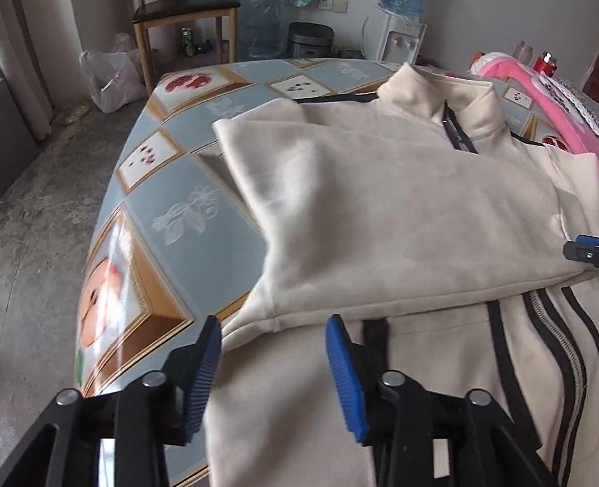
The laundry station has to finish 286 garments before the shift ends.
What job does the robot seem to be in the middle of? Folding a piece of clothing
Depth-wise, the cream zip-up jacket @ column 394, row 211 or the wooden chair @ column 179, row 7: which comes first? The cream zip-up jacket.
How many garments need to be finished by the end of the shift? 286 garments
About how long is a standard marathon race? About 42.2 kilometres
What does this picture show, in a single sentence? A robot gripper hovers over a cream garment with dark stripes spread on a patterned table in a plain room.
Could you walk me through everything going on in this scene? A cream garment with dark stripes and a zip lies partly folded on a table with a shiny, patterned covering. Black gripper fingers with blue parts reach in from the bottom, and another blue and black tip shows at the right edge. Behind the table are a wooden chair, a plastic bag on a bare grey floor, a dark bin and a water dispenser.
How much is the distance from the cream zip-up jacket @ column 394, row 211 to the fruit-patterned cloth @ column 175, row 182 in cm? About 17.8 cm.
